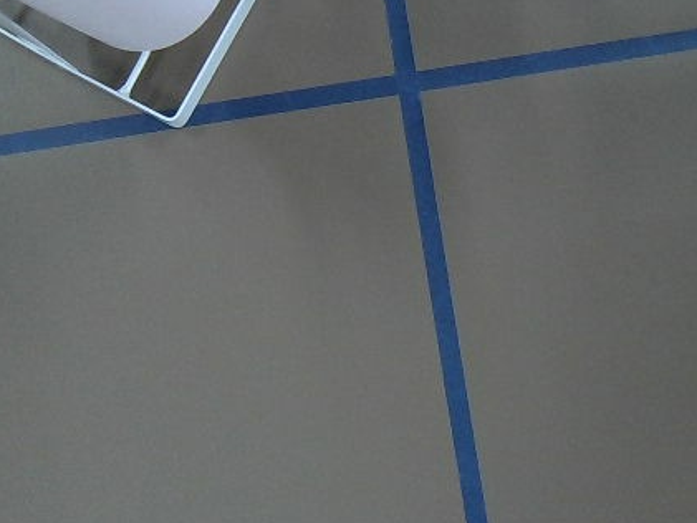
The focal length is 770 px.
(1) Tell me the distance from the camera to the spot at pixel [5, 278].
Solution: Looks like 37.8 centimeters.
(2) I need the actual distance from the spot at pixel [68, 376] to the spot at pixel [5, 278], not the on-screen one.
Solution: My estimate is 5.6 centimeters.
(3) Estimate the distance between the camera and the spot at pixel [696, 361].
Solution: The camera is 36.0 centimeters from the spot at pixel [696, 361].
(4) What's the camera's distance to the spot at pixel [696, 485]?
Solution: That's 35.8 centimeters.
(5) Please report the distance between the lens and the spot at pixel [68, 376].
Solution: Roughly 37.4 centimeters from the viewpoint.
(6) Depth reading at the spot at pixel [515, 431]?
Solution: Maybe 36.3 centimeters.
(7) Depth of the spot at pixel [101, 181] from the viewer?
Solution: Roughly 37.8 centimeters.
